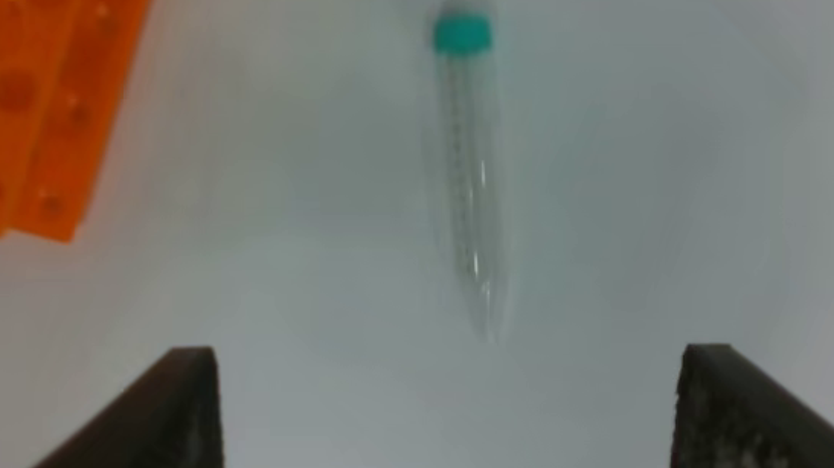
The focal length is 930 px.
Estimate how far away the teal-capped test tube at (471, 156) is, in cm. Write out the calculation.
Actual span ≈ 12.1 cm
Opposite edges: (461, 1), (483, 331)
Apparent span = sqrt((483 - 461)^2 + (331 - 1)^2) = 331 px
Depth = focal length * actual span / apparent span = 930 * 12.1 / 331 = 34.0 cm
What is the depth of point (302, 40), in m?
0.348
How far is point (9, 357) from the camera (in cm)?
33.4
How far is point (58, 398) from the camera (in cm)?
33.1
